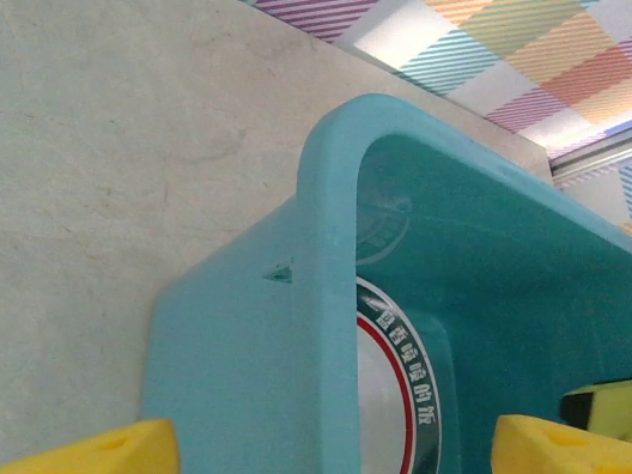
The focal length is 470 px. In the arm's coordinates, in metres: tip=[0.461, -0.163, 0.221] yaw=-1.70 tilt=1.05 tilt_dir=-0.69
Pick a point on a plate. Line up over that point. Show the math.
Plate: pixel (397, 380)
Spot straight below the gripper: (62, 445)
Offset right in the picture ≈ 0.191 m
Offset up in the picture ≈ 0.042 m
Picture right, in the arm's axes = (cos(yaw), sin(yaw)) = (cos(-1.70), sin(-1.70)) = (-0.129, -0.992)
Picture up, in the arm's axes = (-sin(yaw), cos(yaw)) = (0.992, -0.129)
Move = offset right × picture right + offset up × picture up = 0.191 × (-0.129, -0.992) + 0.042 × (0.992, -0.129) = (0.017, -0.195) m
Goal = tip + move = (0.461, -0.163) + (0.017, -0.195) = (0.478, -0.358) m
Length of the move = √(0.017² + (-0.195)²) = 0.196 m
Lined up to begin with (within 0.02 m)? 0.196 ≥ 0.02, so no
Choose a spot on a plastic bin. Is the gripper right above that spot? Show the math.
Plastic bin: pixel (533, 302)
Spot straight below the gripper: (62, 445)
Offset right in the picture ≈ 0.309 m
Offset up in the picture ≈ 0.109 m
Picture right, in the arm's axes = (cos(yaw), sin(yaw)) = (cos(-1.70), sin(-1.70)) = (-0.129, -0.992)
Picture up, in the arm's axes = (-sin(yaw), cos(yaw)) = (0.992, -0.129)
Move = offset right × picture right + offset up × picture up = 0.309 × (-0.129, -0.992) + 0.109 × (0.992, -0.129) = (0.068, -0.321) m
Goal = tip + move = (0.461, -0.163) + (0.068, -0.321) = (0.529, -0.484) m
Length of the move = √(0.068² + (-0.321)²) = 0.328 m
Lined up (within 0.02 m)? 0.328 ≥ 0.02, so no
